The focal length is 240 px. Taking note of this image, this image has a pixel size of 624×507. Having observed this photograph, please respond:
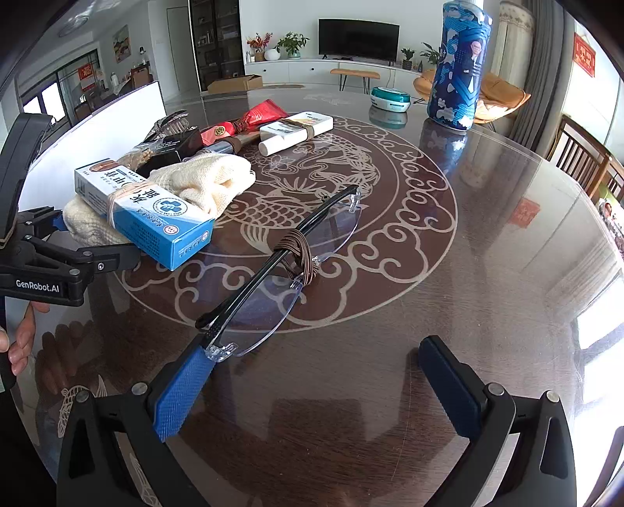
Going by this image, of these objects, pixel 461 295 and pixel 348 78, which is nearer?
pixel 461 295

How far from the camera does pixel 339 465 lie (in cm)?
8.0

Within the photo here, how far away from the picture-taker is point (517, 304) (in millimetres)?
125

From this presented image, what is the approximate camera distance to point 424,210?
17.7 centimetres

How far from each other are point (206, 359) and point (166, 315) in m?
0.052

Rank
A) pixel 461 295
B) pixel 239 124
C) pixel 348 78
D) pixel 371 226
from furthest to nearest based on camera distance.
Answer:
pixel 348 78, pixel 239 124, pixel 371 226, pixel 461 295

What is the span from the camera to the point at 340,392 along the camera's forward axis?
0.332 feet

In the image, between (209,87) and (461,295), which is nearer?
(461,295)

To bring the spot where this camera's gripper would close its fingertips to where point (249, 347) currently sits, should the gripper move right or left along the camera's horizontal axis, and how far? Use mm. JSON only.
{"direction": "left", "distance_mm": 35}

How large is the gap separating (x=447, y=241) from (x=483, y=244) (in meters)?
0.037

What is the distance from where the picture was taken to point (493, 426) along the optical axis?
0.044 m

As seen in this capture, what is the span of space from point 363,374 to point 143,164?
25.1 cm

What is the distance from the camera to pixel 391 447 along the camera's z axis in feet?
0.276

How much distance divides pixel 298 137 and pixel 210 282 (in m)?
0.180

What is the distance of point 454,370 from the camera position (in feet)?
0.246

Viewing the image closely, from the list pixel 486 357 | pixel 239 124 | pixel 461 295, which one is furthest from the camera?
pixel 239 124

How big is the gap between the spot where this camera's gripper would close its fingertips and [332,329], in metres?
0.012

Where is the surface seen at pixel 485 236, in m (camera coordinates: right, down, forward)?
(0.141, -0.026, 0.162)

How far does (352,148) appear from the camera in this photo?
235 millimetres

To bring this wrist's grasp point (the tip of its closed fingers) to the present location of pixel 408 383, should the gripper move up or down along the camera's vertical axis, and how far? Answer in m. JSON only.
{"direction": "down", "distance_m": 0.021}

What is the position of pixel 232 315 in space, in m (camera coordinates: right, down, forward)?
(-0.037, 0.021, 0.099)

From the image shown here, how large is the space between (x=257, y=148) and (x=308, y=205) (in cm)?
12.0

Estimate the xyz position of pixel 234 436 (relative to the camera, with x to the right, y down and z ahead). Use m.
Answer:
(-0.038, 0.078, 0.087)

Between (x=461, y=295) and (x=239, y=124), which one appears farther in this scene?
(x=239, y=124)

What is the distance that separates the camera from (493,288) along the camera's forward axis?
0.436ft

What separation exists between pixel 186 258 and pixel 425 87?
194.4 cm

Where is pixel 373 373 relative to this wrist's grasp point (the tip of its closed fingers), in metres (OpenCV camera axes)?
(0.027, 0.015, -0.023)
